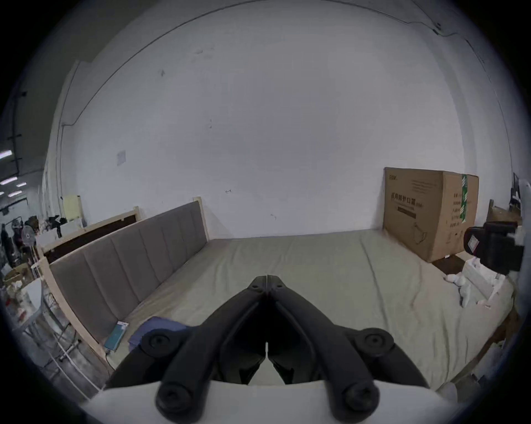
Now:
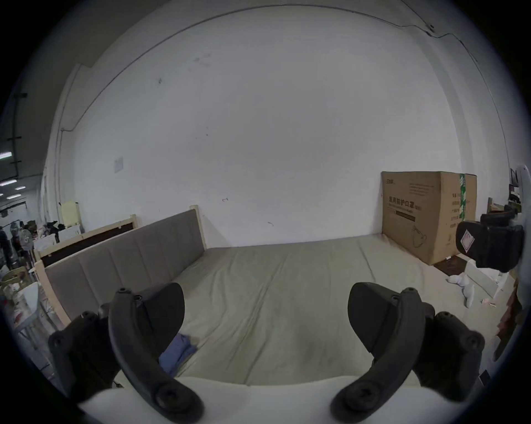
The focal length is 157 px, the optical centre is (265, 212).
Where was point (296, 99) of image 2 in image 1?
[300, 92]
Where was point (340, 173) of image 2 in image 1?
[343, 167]
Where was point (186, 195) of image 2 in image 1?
[189, 186]
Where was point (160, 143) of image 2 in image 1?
[163, 135]
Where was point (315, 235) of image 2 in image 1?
[317, 229]
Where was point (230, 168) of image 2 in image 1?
[233, 160]
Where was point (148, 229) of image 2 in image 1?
[151, 222]
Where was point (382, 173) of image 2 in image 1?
[385, 169]
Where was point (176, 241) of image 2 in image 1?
[179, 233]
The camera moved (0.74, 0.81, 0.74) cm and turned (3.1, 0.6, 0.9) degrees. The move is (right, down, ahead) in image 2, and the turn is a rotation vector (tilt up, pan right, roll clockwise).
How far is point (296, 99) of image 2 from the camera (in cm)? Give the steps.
In image 1: (300, 92)
Lens distortion: too large to triangulate
Depth: about 95.7 cm
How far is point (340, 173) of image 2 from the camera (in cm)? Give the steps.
In image 1: (343, 167)
Lens distortion: too large to triangulate
Depth: about 104.6 cm
